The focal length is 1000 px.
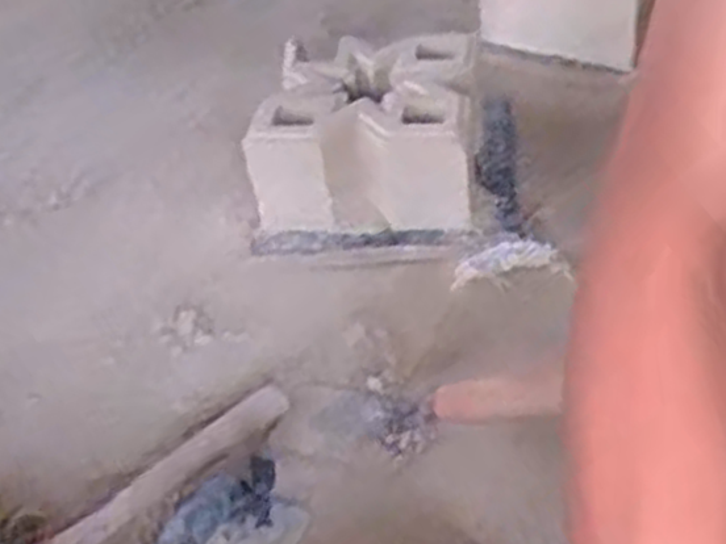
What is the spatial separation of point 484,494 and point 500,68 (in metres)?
0.59

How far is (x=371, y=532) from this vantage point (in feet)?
2.26

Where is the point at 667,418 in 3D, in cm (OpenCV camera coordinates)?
(9.5, 4.6, 30.8)

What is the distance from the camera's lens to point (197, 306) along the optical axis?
89.1 centimetres

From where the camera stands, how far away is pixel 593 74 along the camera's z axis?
3.685 ft

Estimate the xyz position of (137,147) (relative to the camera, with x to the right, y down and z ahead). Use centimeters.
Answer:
(-24.9, -13.8, 112.3)

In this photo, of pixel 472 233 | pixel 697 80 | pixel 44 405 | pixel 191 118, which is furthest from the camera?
pixel 191 118

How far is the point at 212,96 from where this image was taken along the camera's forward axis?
4.011ft

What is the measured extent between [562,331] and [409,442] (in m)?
0.17

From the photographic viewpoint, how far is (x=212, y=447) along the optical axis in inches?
29.26

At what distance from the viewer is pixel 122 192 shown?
3.435ft

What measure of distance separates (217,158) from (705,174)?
2.799 ft

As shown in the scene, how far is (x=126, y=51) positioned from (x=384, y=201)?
491 mm

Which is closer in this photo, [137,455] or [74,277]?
[137,455]

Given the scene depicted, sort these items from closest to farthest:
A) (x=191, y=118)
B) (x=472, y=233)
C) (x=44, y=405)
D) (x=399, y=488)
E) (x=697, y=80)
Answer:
(x=697, y=80)
(x=399, y=488)
(x=44, y=405)
(x=472, y=233)
(x=191, y=118)

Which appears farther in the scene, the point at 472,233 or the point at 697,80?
the point at 472,233

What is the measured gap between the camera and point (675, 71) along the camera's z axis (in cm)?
29.9

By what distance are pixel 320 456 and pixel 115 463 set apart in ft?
0.50

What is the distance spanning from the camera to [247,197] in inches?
40.11

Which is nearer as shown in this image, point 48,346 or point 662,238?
point 662,238

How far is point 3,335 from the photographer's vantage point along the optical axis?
0.87 meters

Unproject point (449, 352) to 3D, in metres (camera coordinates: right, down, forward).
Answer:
(0.071, 0.067, 0.827)

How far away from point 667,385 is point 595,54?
894 mm
